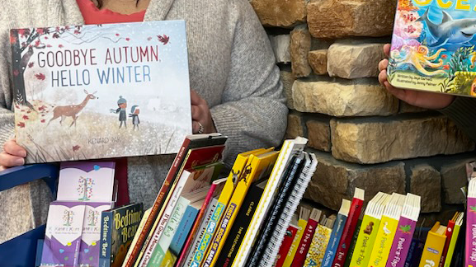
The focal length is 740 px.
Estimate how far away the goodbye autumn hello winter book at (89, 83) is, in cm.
146.5
